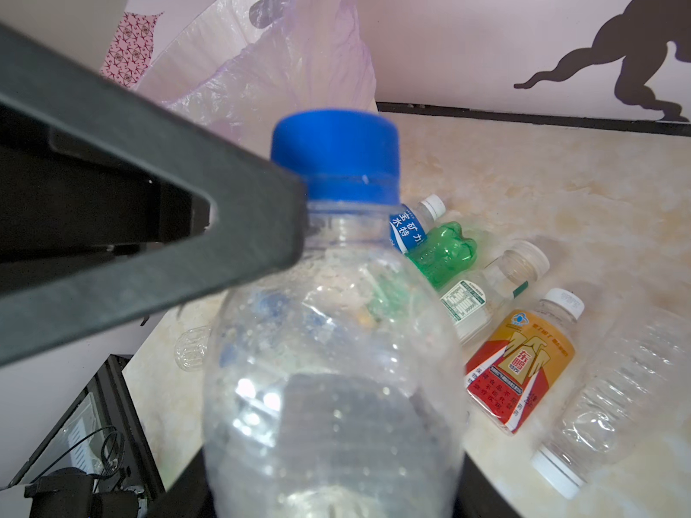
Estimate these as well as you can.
does the spot at 605,440 exceed 160 mm in distance from the camera
yes
So how far away from us is the spot at 655,406 in this picture (millimetres)? No need to be exact.
about 265 mm
What distance separates the spot at 187,417 from the camera (millimetres)? No need to be exact.
about 448 mm
Which is more close to camera, the spot at 645,465 or the spot at 443,90?
the spot at 645,465
depth from camera for the spot at 469,23
Give it in millimetres. No need to be exact.
about 422 mm
Depth estimate for the spot at 605,242, please. Give it in millimetres. No need to be exact.
about 334 mm
Give the 3D distance separating the spot at 443,90 and the spot at 605,440. Give it in millimetres. No need to be exact.
about 507 mm
